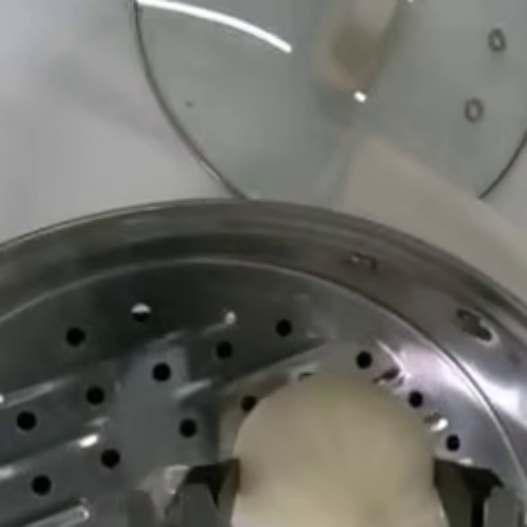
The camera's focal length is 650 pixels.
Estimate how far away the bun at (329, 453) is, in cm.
23.7
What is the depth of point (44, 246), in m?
0.238
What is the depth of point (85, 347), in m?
0.252
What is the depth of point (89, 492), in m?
0.239
